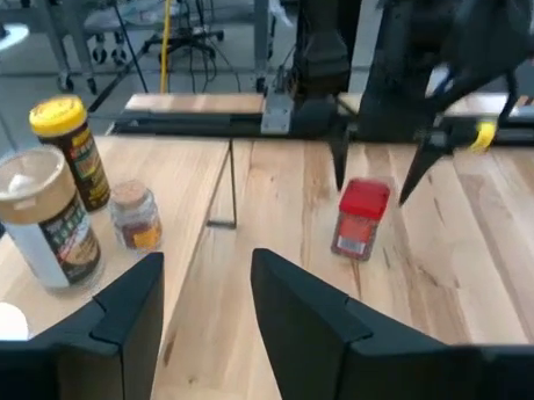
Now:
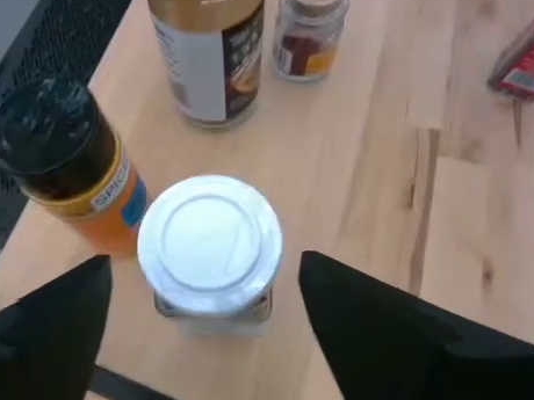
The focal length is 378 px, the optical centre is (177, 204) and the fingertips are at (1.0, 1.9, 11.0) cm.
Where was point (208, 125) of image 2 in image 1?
[59, 291]
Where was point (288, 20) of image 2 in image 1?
[116, 215]
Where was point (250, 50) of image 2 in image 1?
[70, 234]
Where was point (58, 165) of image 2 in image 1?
out of view
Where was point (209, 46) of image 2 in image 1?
[35, 234]
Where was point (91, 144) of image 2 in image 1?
out of view
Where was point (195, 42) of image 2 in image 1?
[26, 232]
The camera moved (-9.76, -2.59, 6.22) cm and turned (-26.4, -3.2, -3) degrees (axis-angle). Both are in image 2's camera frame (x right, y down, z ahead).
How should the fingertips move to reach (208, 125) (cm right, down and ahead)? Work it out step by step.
In image 1: (59, 291)
Lens distortion: small
With the camera's turn undone = (59, 291) rotated by (26.4, 3.2, 3) degrees = (82, 108)
Shift in x = 82 - 208 = -126 px
Pixels from centre = 82 - 177 = -95 px
Depth = (focal length × move right - pixels from centre × move ahead) / shift = (378 × (-9.76) - (-95) × 6.22) / (-126) = (-3689.28 - (-590.9)) / (-126) = -3098.38 / (-126) = 24.6 cm
Right of the camera = (x - centre x) × depth / focal length = (208 - 177) × 24.6 / 378 = 2.0 cm
Down from the camera = (y - centre y) × depth / focal length = (125 - 204) × 24.6 / 378 = -5.1 cm
Offset = (right, down, depth) - fingertips = (2.0, -5.1, 24.6) - (1.0, 1.9, 11.0) = (1.0, -7.0, 13.6) cm
Between the fingers? no
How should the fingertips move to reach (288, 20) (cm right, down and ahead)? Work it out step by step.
In image 1: (116, 215)
Lens distortion: small
With the camera's turn undone = (116, 215) rotated by (26.4, 3.2, 3) degrees = (137, 27)
Shift in x = 137 - 288 = -151 px
Pixels from centre = 137 - 177 = -40 px
Depth = (focal length × move right - pixels from centre × move ahead) / shift = (378 × (-9.76) - (-40) × 6.22) / (-151) = (-3689.28 - (-248.8)) / (-151) = -3440.48 / (-151) = 22.8 cm
Right of the camera = (x - centre x) × depth / focal length = (288 - 177) × 22.8 / 378 = 6.7 cm
Down from the camera = (y - centre y) × depth / focal length = (20 - 204) × 22.8 / 378 = -11.1 cm
Offset = (right, down, depth) - fingertips = (6.7, -11.1, 22.8) - (1.0, 1.9, 11.0) = (5.7, -13.0, 11.8) cm
Between the fingers? no
